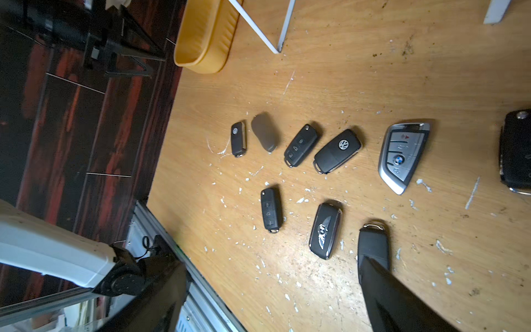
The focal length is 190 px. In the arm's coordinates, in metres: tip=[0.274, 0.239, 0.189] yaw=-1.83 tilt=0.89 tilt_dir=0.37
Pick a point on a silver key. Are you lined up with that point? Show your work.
Silver key: pixel (401, 155)
Where the gripper would land if lowered straight down: (354, 233)
Error right in the image ≈ 0.061 m
Error up in the image ≈ 0.086 m
Image right, in the arm's axes = (cos(yaw), sin(yaw)) = (cos(-1.83), sin(-1.83)) = (-0.256, -0.967)
Image up, in the arm's axes = (-sin(yaw), cos(yaw)) = (0.967, -0.256)
Move = error right × image right + error up × image up = 0.061 × (-0.256, -0.967) + 0.086 × (0.967, -0.256) = (0.068, -0.081) m
New position = tip + move = (0.274, 0.239) + (0.068, -0.081) = (0.342, 0.158) m
Length of the move = √(0.068² + (-0.081)²) = 0.106 m
Lined up (within 0.02 m)? 0.106 ≥ 0.02, so no
